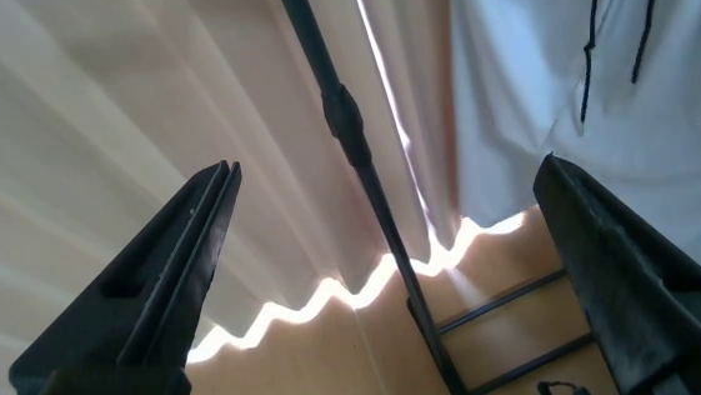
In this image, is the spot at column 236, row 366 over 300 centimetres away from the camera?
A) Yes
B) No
B)
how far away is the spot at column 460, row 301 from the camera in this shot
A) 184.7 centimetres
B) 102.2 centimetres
B)
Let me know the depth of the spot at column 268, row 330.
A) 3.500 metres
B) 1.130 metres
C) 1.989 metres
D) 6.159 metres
B)
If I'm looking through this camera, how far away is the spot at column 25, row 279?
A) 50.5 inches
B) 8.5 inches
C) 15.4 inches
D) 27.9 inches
D)
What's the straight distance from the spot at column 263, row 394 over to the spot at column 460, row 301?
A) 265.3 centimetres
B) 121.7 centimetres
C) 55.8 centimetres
C)
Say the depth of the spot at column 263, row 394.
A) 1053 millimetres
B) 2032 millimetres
A)
